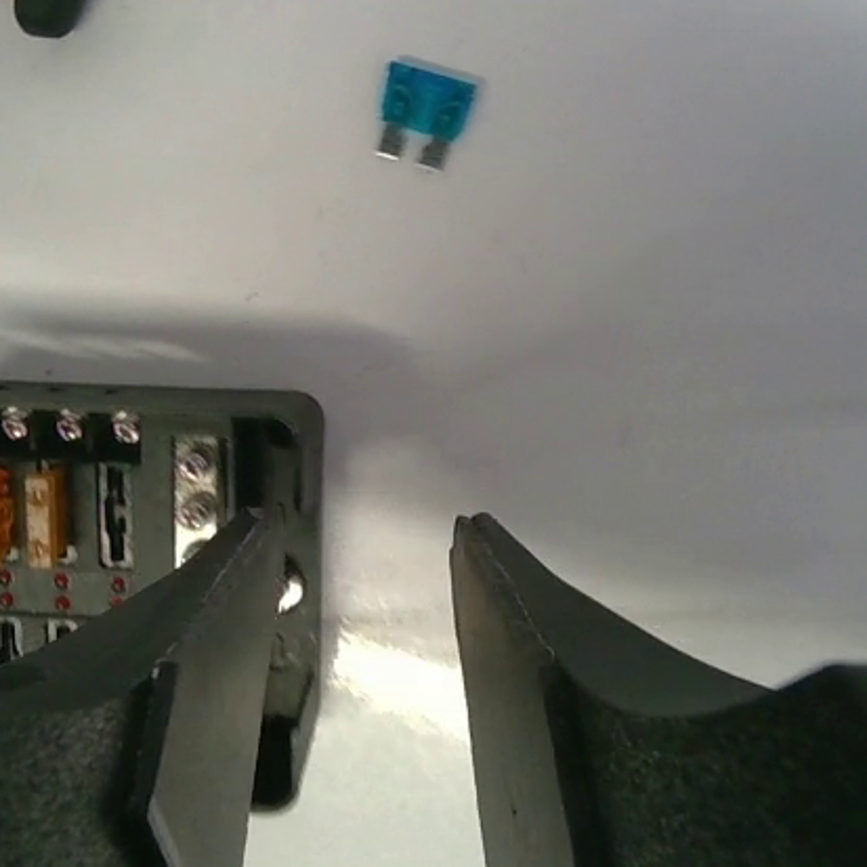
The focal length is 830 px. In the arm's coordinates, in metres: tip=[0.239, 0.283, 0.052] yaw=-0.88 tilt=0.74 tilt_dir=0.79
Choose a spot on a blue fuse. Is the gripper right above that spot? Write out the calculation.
Blue fuse: pixel (429, 99)
Going straight down, the gripper lands at: (374, 483)
Gap right in the image ≈ 0.012 m
Gap up in the image ≈ 0.082 m
Image right, in the arm's axes = (cos(yaw), sin(yaw)) = (cos(-0.88), sin(-0.88)) = (0.637, -0.771)
Image up, in the arm's axes = (-sin(yaw), cos(yaw)) = (0.771, 0.637)
Move = gap right × image right + gap up × image up = 0.012 × (0.637, -0.771) + 0.082 × (0.771, 0.637) = (0.071, 0.043) m
Goal = tip + move = (0.239, 0.283) + (0.071, 0.043) = (0.310, 0.326) m
Length of the move = √(0.071² + 0.043²) = 0.083 m
Lined up (within 0.02 m)? 0.083 ≥ 0.02, so no
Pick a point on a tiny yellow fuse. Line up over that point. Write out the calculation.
Tiny yellow fuse: pixel (47, 496)
Going straight down, the gripper lands at: (374, 483)
Gap right in the image ≈ -0.061 m
Gap up in the image ≈ 0.003 m
Image right, in the arm's axes = (cos(yaw), sin(yaw)) = (cos(-0.88), sin(-0.88)) = (0.637, -0.771)
Image up, in the arm's axes = (-sin(yaw), cos(yaw)) = (0.771, 0.637)
Move = gap right × image right + gap up × image up = -0.061 × (0.637, -0.771) + 0.003 × (0.771, 0.637) = (-0.037, 0.049) m
Goal = tip + move = (0.239, 0.283) + (-0.037, 0.049) = (0.202, 0.332) m
Length of the move = √((-0.037)² + 0.049²) = 0.061 m
Lined up to begin with (within 0.02 m)? 0.061 ≥ 0.02, so no
